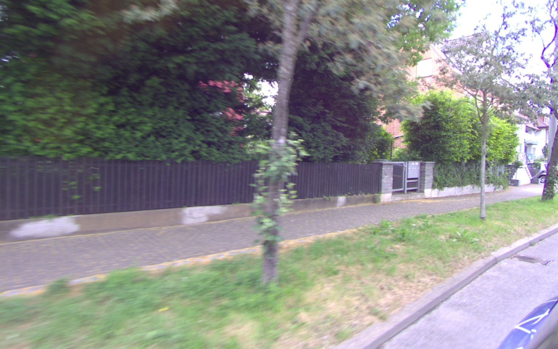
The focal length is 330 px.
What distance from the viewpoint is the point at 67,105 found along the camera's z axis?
454 centimetres

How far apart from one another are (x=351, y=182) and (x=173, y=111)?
566cm

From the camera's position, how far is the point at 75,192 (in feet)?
18.0

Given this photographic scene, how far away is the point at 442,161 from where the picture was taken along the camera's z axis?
1301cm

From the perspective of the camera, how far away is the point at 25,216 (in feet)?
15.1

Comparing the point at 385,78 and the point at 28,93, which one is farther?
the point at 28,93

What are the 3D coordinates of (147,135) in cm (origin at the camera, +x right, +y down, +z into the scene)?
(-237, -68, 581)

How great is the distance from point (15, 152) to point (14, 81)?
3.28 ft

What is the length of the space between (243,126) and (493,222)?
593cm

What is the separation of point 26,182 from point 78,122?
1069mm

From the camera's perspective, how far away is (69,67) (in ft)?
14.6

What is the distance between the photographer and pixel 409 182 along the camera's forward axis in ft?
40.6

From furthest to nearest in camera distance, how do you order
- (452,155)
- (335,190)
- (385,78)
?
(452,155), (335,190), (385,78)

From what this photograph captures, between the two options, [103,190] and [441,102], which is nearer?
[103,190]

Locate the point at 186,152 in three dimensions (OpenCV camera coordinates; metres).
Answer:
(-1.73, -0.39, 6.09)

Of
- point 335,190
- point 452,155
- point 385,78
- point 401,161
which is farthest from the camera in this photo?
point 452,155

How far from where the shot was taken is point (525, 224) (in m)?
8.10

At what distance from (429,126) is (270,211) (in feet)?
26.6

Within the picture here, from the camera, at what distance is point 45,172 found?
501 cm

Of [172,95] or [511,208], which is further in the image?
[511,208]

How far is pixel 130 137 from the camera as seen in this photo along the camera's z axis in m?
5.41

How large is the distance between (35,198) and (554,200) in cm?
1511

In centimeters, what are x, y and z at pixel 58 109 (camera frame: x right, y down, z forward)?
(-323, -92, 466)
